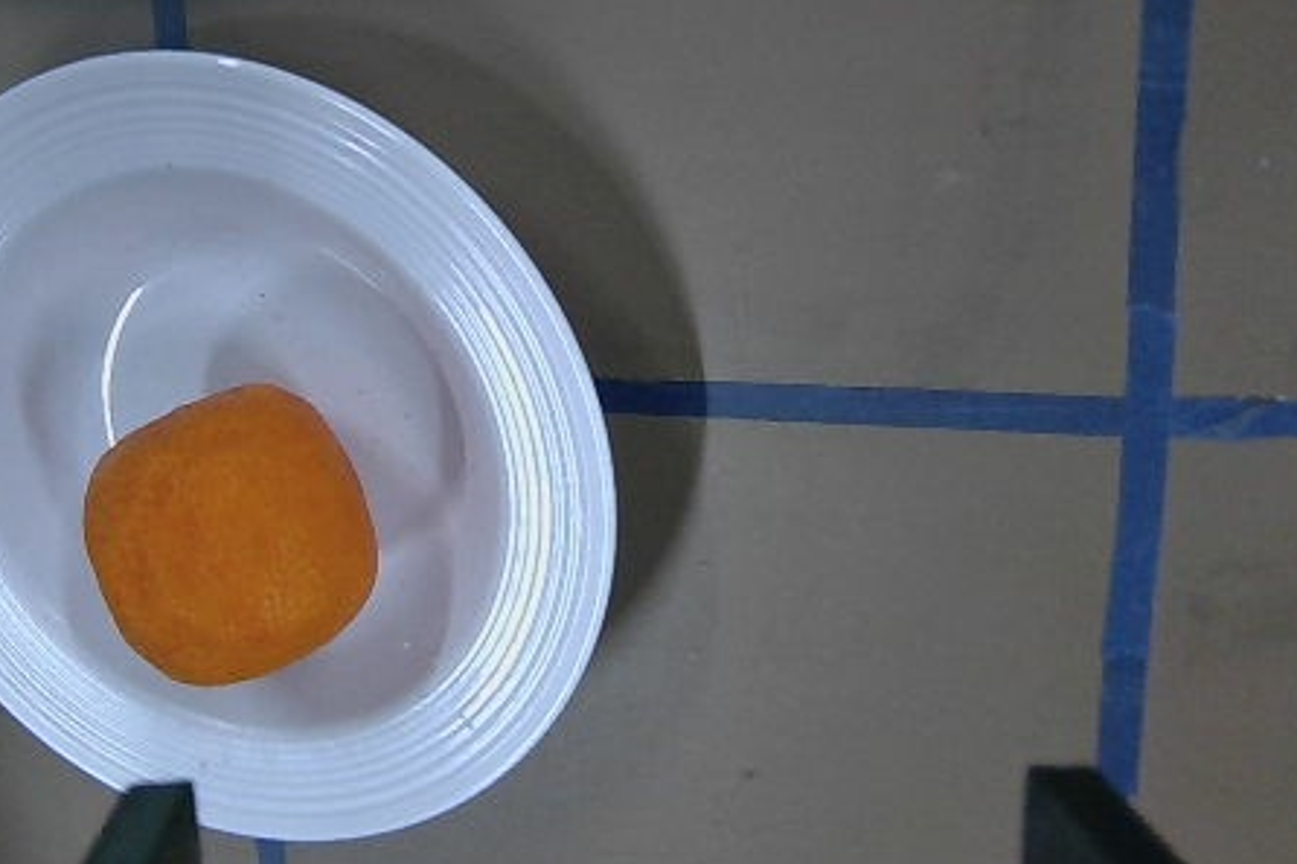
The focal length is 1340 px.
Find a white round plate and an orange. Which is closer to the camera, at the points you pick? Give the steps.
White round plate: pixel (152, 231), depth ≈ 35.5 cm
Orange: pixel (228, 533), depth ≈ 31.6 cm
Comparison: 31.6 < 35.5
Answer: orange
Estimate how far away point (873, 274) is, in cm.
31.9
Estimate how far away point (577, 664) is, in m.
0.34
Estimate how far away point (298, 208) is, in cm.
33.3
